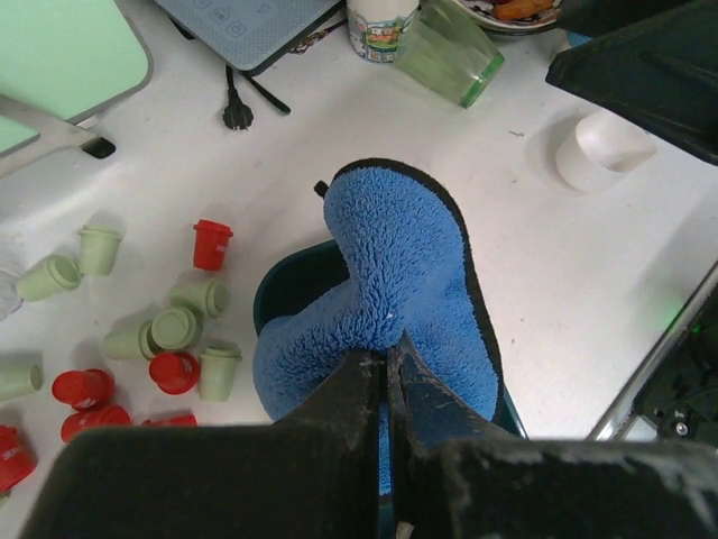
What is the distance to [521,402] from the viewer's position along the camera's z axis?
0.389m

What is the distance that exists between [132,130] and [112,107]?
4.0 centimetres

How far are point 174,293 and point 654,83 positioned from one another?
0.364 metres

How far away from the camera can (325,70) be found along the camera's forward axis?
0.492 meters

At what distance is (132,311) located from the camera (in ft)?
1.330

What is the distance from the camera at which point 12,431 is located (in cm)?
35.7

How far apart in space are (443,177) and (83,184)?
36.8 centimetres

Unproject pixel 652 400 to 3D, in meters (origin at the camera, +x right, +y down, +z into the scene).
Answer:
(0.259, 0.114, 0.385)

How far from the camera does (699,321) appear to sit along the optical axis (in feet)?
1.324

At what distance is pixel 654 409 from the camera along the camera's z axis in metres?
0.383

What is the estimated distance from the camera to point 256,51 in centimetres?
43.9

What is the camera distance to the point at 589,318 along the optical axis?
1.354 ft

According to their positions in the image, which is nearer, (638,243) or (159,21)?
(638,243)

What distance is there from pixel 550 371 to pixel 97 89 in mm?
494

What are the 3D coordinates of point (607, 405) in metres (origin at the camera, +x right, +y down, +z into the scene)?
(0.222, 0.120, 0.390)

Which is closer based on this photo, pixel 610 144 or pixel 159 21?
pixel 610 144

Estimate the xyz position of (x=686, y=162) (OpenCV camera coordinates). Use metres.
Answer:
(0.349, -0.117, 0.465)

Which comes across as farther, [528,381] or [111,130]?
[111,130]

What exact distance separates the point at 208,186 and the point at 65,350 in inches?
7.88

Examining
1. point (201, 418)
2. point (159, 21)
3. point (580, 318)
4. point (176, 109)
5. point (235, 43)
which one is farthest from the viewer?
point (159, 21)

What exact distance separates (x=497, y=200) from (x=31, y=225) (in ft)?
1.526

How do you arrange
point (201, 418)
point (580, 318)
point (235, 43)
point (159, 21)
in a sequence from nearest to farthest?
point (201, 418), point (580, 318), point (235, 43), point (159, 21)

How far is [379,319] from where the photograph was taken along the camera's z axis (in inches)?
5.29
